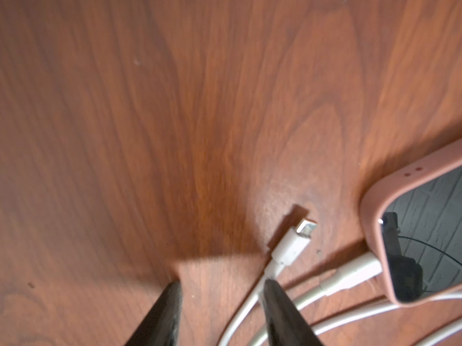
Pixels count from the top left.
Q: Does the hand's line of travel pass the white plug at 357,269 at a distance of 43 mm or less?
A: No.
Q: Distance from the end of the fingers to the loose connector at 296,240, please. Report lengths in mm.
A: 40 mm.
